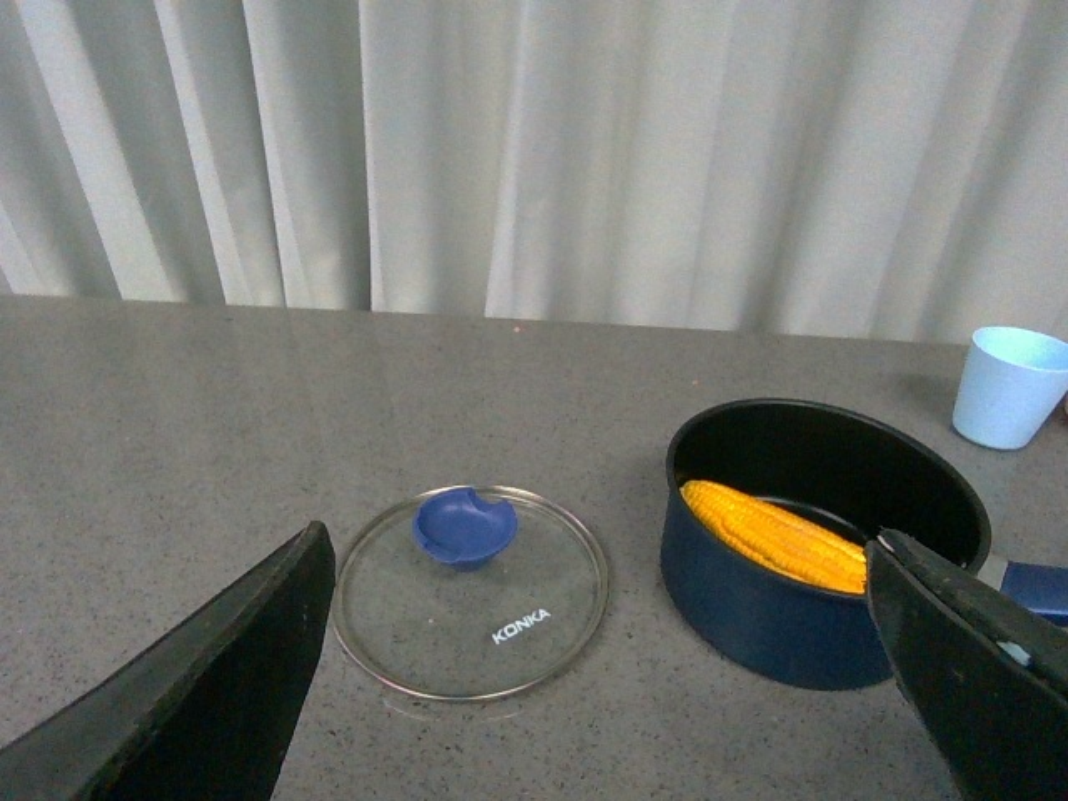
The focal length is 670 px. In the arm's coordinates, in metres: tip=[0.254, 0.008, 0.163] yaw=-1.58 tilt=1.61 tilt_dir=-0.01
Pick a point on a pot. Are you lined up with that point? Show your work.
Pot: at (786, 618)
Going straight down, the gripper lands: below the picture
Error right in the picture ≈ 0.122 m
Error up in the picture ≈ 0.159 m
Picture right, in the arm's axes = (cos(yaw), sin(yaw)) = (cos(-1.58), sin(-1.58)) = (-0.009, -1.000)
Picture up, in the arm's axes = (-sin(yaw), cos(yaw)) = (1.000, -0.009)
Move = error right × picture right + error up × picture up = 0.122 × (-0.009, -1.000) + 0.159 × (1.000, -0.009) = (0.158, -0.123) m
New position = tip + move = (0.254, 0.008) + (0.158, -0.123) = (0.412, -0.115) m
Distance to move = √(0.158² + (-0.123)²) = 0.200 m
Lined up (within 0.02 m)? 0.200 ≥ 0.02, so no
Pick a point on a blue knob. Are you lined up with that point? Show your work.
Blue knob: at (466, 526)
Going straight down, the gripper lands: below the picture
Error right in the picture ≈ -0.041 m
Error up in the picture ≈ 0.236 m
Picture right, in the arm's axes = (cos(yaw), sin(yaw)) = (cos(-1.58), sin(-1.58)) = (-0.009, -1.000)
Picture up, in the arm's axes = (-sin(yaw), cos(yaw)) = (1.000, -0.009)
Move = error right × picture right + error up × picture up = -0.041 × (-0.009, -1.000) + 0.236 × (1.000, -0.009) = (0.236, 0.039) m
New position = tip + move = (0.254, 0.008) + (0.236, 0.039) = (0.490, 0.047) m
Distance to move = √(0.236² + 0.039²) = 0.239 m
Lined up (within 0.02 m)? 0.239 ≥ 0.02, so no
